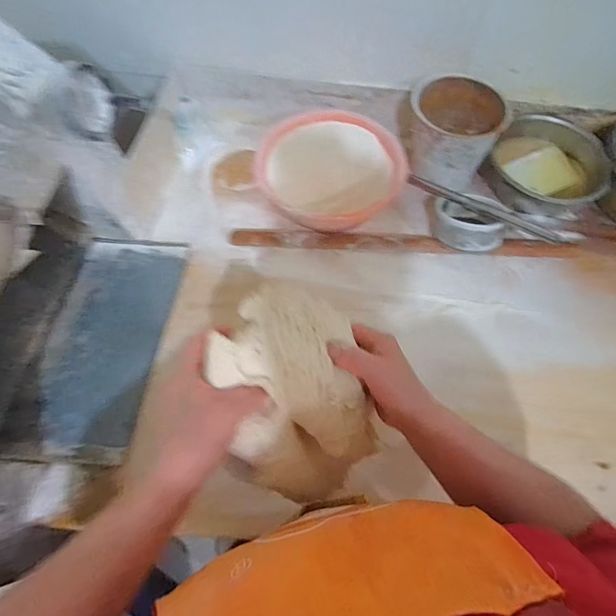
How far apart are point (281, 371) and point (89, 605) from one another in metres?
0.194

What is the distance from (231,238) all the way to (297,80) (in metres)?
0.357

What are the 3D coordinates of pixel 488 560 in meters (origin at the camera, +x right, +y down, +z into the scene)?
(0.124, 0.168, 0.267)

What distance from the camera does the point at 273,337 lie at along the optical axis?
0.386 m

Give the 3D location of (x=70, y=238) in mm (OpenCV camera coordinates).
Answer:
(-398, -126, 705)

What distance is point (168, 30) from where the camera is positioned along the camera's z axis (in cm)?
71.0

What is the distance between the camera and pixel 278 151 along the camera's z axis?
0.724m

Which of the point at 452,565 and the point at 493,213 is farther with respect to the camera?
the point at 493,213

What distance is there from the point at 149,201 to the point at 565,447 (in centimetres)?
83.6

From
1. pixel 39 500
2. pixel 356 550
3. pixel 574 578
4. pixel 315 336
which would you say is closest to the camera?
pixel 574 578

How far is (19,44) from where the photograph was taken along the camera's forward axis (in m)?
0.465

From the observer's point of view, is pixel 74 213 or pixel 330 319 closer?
pixel 330 319

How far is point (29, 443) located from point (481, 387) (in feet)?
2.230

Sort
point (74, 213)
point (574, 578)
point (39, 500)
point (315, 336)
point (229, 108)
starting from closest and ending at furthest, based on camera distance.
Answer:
point (574, 578), point (315, 336), point (39, 500), point (74, 213), point (229, 108)

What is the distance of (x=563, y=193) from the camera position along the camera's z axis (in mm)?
692

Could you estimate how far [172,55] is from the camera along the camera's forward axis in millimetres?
738

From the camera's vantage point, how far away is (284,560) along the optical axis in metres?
0.298

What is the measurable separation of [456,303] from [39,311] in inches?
26.94

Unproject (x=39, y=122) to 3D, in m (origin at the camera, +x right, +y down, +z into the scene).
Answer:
(-0.324, -0.231, 0.491)

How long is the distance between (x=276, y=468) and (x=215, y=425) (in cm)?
7.8

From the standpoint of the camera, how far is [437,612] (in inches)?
9.15

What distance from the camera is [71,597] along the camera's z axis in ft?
0.966
